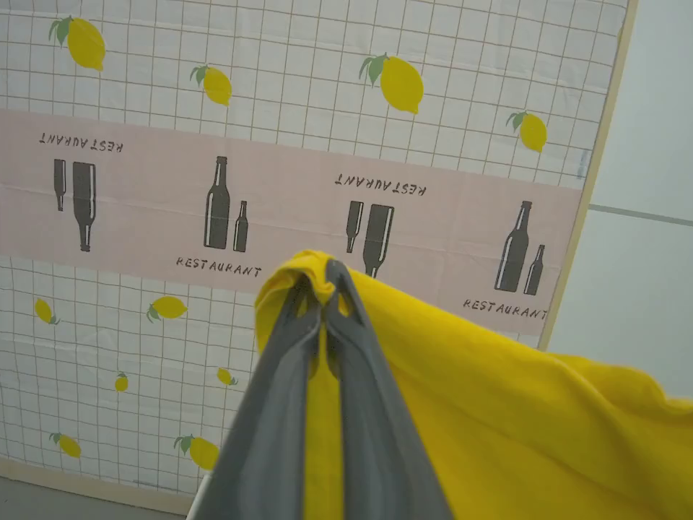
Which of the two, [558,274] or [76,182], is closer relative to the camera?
[76,182]

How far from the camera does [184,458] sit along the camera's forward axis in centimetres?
79.5

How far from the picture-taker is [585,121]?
2.254 ft

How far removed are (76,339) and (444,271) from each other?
799mm

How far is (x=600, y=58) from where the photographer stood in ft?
2.18

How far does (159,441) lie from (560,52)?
1.15 meters

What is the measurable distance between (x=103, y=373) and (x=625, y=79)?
137.2 centimetres

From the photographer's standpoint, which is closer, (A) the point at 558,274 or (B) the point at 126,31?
(B) the point at 126,31

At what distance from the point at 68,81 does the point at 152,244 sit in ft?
1.12

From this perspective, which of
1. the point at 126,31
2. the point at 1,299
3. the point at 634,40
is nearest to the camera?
the point at 126,31

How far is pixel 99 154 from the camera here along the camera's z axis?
62.3 centimetres

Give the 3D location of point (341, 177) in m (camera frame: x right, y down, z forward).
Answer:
(-0.011, -0.160, 0.674)

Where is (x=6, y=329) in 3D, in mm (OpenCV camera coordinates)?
(-753, 158, 692)

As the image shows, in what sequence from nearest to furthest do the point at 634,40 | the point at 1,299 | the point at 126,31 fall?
the point at 126,31 → the point at 1,299 → the point at 634,40

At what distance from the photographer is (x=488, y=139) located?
2.231 feet

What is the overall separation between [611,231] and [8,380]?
1500 mm

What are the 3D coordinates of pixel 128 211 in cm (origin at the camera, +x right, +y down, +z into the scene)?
(-43.3, -9.6, 65.3)

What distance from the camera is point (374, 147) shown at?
2.188 feet

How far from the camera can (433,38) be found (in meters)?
0.63

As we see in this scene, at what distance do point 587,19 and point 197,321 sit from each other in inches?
36.94

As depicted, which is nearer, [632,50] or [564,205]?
[564,205]

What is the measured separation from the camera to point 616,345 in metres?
1.01

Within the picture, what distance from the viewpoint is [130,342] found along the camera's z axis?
718 millimetres
